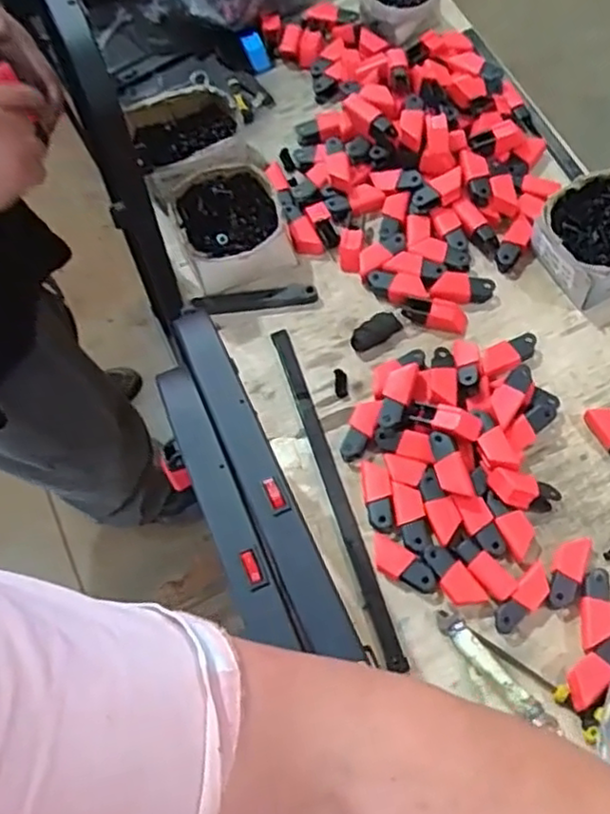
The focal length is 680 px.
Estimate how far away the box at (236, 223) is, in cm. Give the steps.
Opposite edges: (208, 170), (253, 285)
Real size ≈ 16.9 cm
Apparent size = √((253 - 208)² + (285 - 170)²) = 123 px
Distance from the camera = focal length · real size / apparent size = 680 · 16.9 / 123 = 93.4 cm
